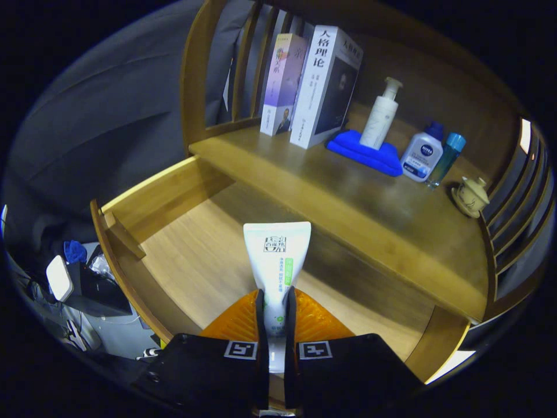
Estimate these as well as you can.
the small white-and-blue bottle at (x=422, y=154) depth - 0.246 metres
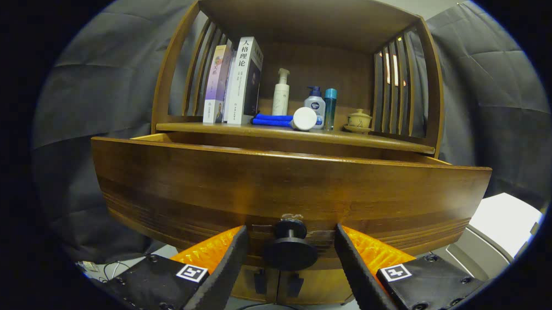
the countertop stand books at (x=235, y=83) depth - 0.389 metres
